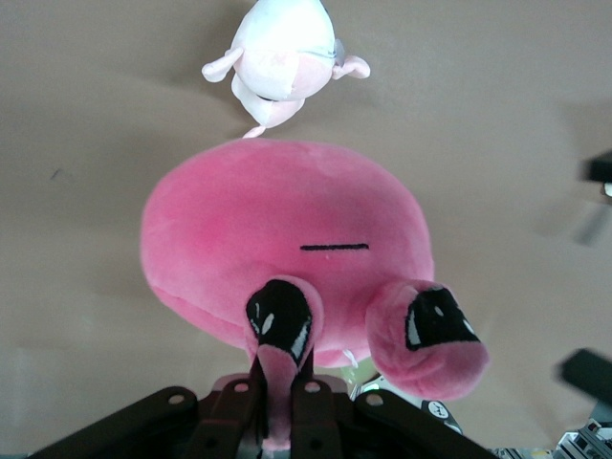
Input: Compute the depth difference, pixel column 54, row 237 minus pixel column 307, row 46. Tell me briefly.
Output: 16.8 centimeters farther.
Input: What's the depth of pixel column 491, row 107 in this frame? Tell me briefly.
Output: Close to 59.1 centimeters.
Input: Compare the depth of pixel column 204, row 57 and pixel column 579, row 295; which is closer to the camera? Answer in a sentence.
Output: The closer one is pixel column 204, row 57.
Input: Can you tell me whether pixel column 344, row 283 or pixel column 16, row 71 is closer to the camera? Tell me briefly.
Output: Pixel column 344, row 283, it seems.
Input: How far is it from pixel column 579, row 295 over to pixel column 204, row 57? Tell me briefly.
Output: Around 90.8 centimeters.
